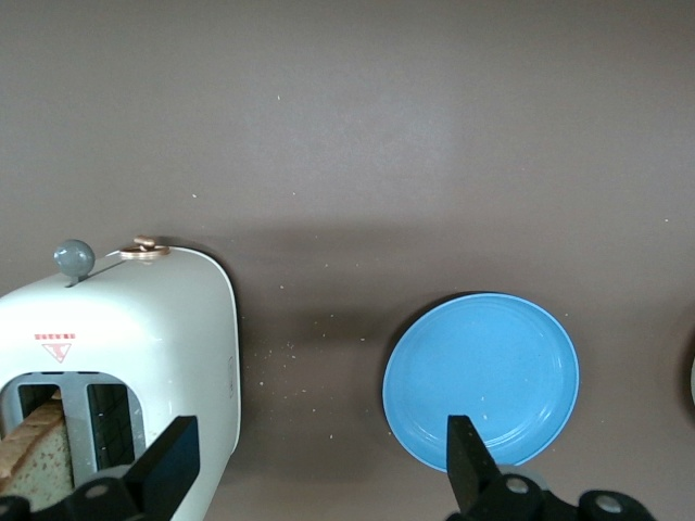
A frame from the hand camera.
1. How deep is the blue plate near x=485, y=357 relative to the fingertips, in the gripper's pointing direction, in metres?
0.265 m.
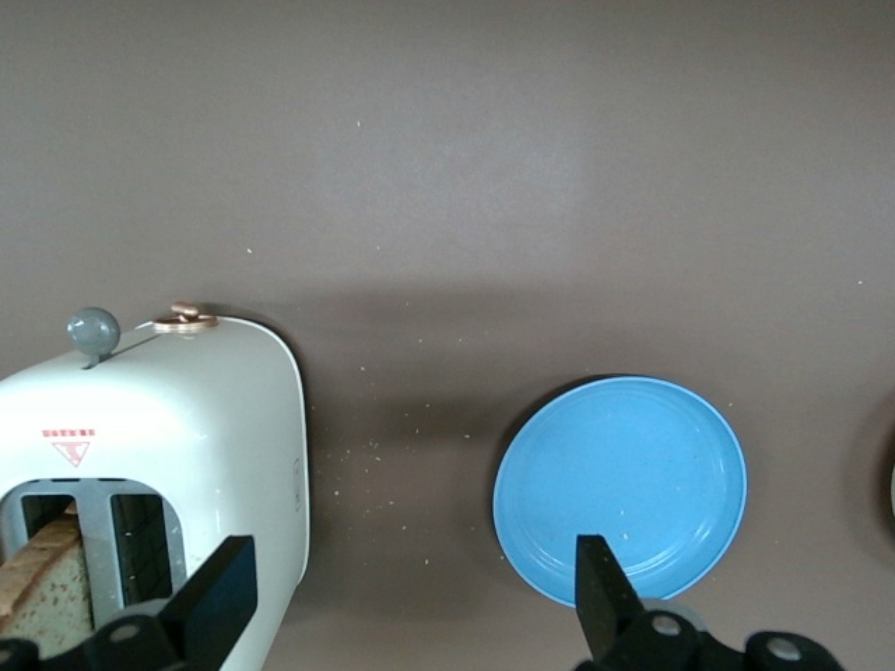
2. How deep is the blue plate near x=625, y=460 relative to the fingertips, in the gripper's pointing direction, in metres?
0.264 m.
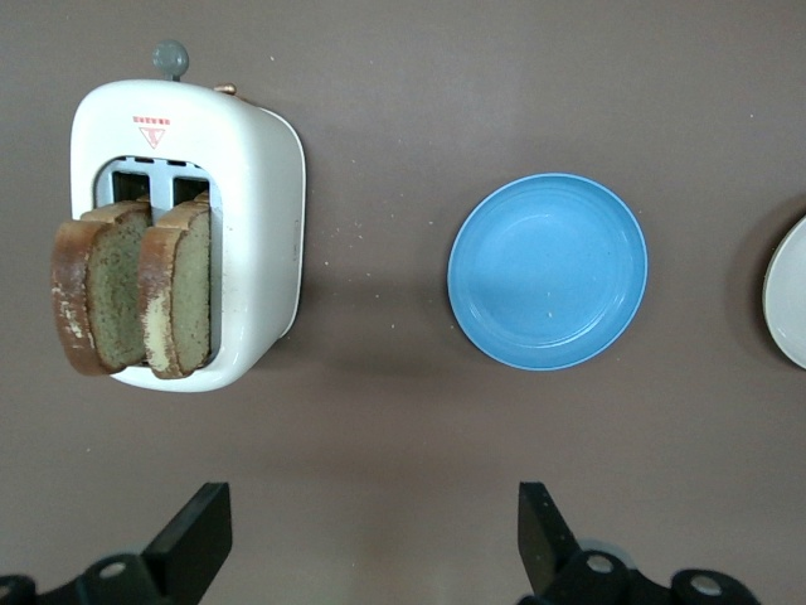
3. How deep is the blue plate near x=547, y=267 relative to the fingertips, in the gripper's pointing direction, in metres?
0.343 m.
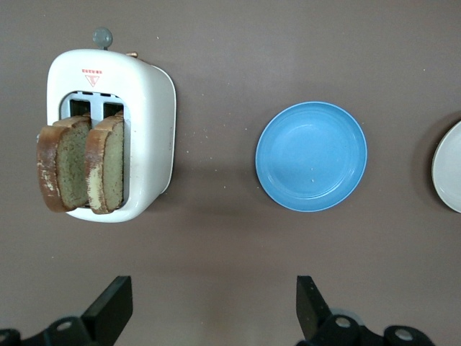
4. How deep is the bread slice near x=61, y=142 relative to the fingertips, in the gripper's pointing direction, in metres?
0.133 m.
